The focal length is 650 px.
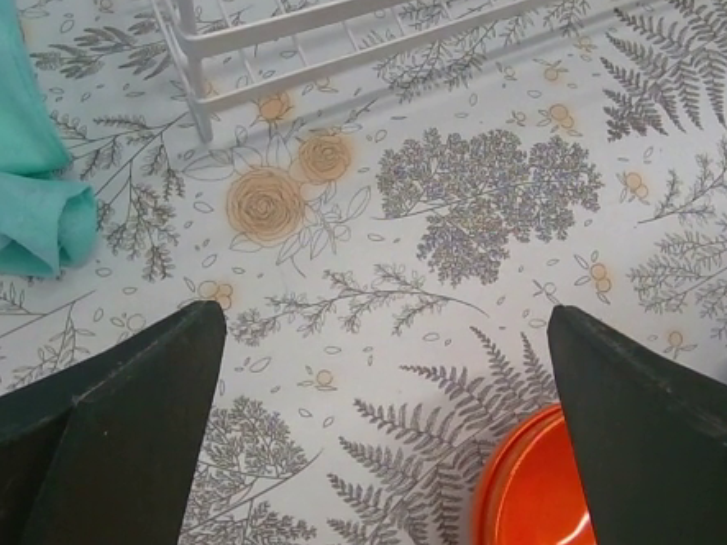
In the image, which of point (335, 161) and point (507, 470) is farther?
point (335, 161)

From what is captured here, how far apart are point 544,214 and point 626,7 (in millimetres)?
152

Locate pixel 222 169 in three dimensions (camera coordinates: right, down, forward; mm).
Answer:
(-72, -53, 333)

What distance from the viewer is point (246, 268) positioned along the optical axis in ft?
1.073

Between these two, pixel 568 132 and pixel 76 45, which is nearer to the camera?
pixel 76 45

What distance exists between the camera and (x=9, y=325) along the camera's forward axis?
1.003 feet

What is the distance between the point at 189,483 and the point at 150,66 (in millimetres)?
265

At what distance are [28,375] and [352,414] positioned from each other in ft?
0.498

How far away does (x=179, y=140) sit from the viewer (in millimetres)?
332

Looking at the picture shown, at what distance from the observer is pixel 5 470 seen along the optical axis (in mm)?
70

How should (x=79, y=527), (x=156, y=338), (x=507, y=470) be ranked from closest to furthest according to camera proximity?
1. (x=79, y=527)
2. (x=156, y=338)
3. (x=507, y=470)

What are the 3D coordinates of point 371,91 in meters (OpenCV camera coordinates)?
(0.005, -0.101, 0.353)

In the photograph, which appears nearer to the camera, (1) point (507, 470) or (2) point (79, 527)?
(2) point (79, 527)

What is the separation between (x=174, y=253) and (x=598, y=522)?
25.2 cm

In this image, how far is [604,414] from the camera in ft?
0.370

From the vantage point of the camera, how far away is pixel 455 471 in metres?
0.327

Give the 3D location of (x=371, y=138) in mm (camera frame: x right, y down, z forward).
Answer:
(5, -73, 348)

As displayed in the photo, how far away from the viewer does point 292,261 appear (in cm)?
33.1

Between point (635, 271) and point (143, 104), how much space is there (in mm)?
284

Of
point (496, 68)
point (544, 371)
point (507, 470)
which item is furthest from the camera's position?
point (496, 68)

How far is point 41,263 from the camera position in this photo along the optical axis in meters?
0.305

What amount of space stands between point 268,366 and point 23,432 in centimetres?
24.6

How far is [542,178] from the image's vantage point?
14.20 inches
